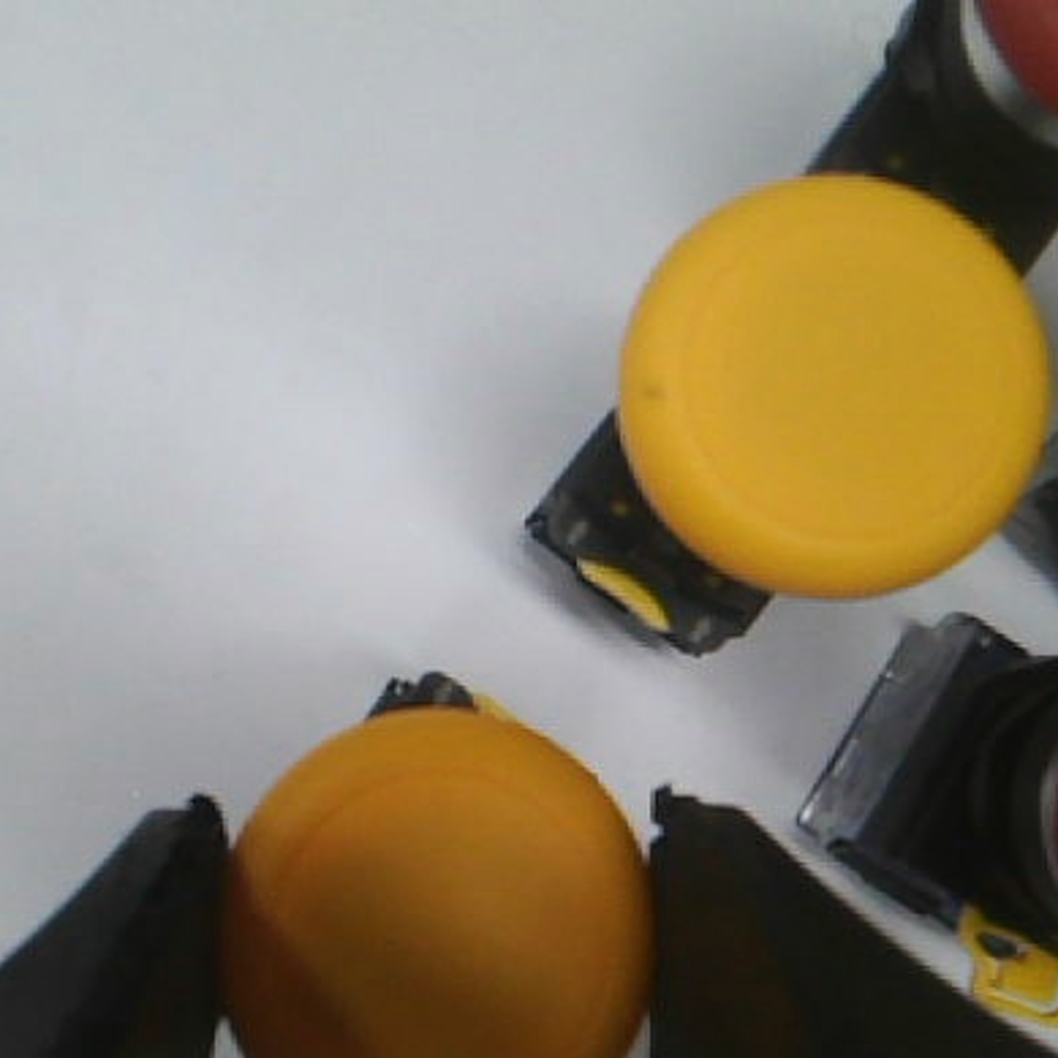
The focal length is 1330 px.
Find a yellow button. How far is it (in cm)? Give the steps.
Location: (839, 387)
Endpoints: (621, 387), (1048, 387)
Size in pixels = 1048 - 621 = 427 px
Real size ≈ 3.8 cm
Depth = focal length * real size / size in pixels = 1330 * 3.8 / 427 = 11.8 cm
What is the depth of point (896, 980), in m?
0.09
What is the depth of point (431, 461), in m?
0.19
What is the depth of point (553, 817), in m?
0.11
